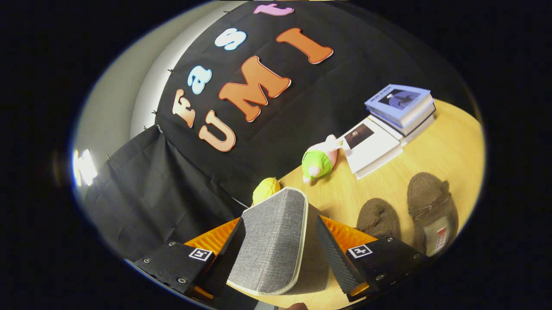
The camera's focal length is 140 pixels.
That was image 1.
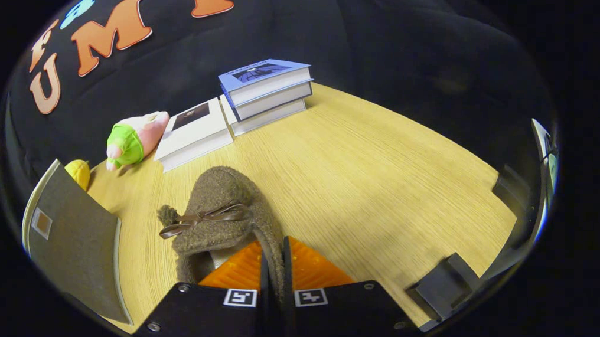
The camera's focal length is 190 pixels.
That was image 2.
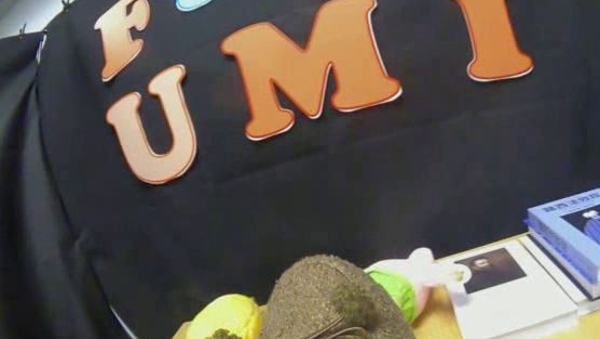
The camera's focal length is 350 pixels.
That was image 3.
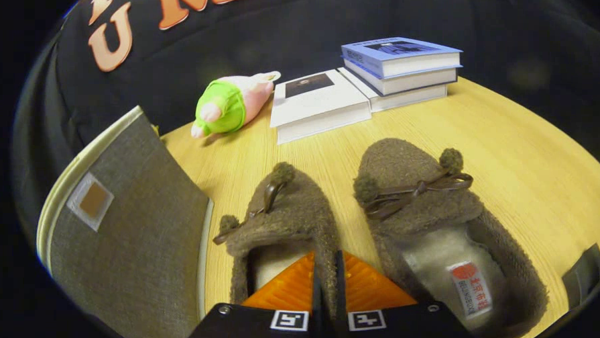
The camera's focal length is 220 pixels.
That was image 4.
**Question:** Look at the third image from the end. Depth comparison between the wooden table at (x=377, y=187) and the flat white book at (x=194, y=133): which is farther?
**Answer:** the flat white book

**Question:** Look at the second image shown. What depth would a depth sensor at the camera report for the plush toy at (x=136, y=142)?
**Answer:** about 323 mm

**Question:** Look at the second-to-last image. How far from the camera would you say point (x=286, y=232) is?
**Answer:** about 823 mm

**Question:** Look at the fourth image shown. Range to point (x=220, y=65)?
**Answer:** about 612 mm

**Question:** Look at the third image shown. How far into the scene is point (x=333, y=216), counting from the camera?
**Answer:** about 795 mm

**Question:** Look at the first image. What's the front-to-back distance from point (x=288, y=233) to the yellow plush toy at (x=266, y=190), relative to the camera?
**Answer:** about 448 mm

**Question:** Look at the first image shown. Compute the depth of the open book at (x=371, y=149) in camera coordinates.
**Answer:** about 350 mm

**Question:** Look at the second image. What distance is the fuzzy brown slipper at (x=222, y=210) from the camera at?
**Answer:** about 139 mm

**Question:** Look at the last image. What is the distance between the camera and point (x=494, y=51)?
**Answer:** about 424 mm

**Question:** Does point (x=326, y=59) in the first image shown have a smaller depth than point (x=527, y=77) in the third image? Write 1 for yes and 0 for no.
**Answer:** 1

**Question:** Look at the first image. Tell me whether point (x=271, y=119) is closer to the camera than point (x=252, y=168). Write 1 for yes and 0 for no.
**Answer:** 1

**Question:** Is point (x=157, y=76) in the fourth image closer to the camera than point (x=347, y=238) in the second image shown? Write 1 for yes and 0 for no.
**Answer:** 0

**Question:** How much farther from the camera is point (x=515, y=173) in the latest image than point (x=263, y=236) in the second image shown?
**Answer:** 28 mm

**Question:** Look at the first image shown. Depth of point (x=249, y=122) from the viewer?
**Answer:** about 786 mm

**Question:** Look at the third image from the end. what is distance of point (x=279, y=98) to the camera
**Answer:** about 335 mm

